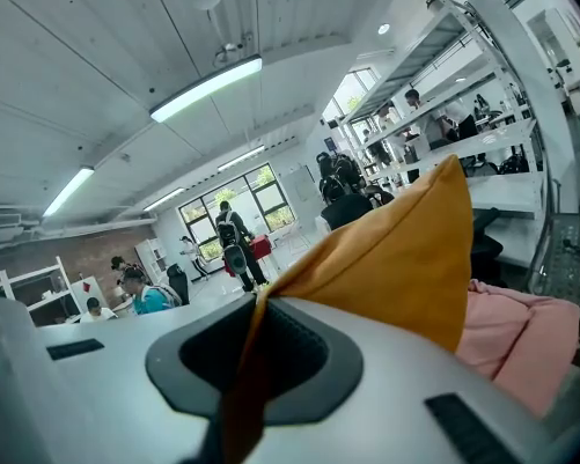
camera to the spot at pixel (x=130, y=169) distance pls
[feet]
7.0 feet
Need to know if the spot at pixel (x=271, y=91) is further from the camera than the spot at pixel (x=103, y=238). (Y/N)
N
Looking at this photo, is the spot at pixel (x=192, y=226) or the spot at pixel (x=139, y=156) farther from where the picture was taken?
the spot at pixel (x=192, y=226)
